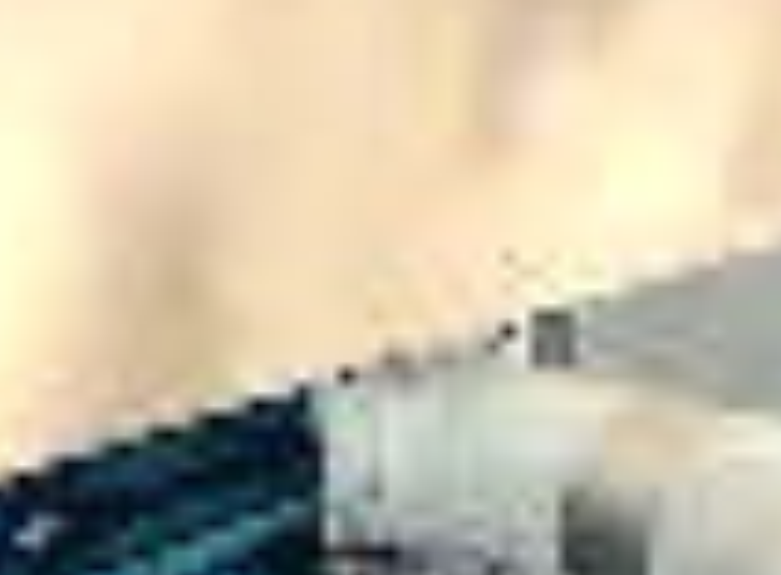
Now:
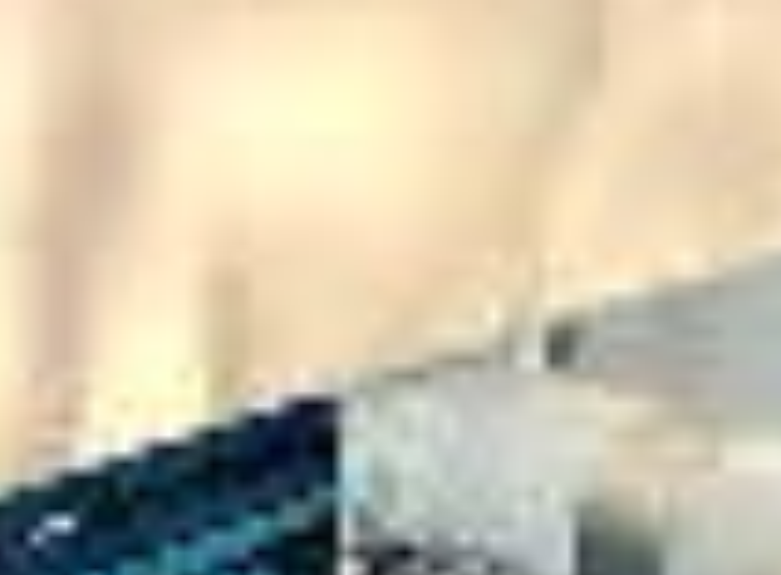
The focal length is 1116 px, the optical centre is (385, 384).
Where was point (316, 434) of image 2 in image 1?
[301, 434]
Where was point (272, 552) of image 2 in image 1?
[265, 553]
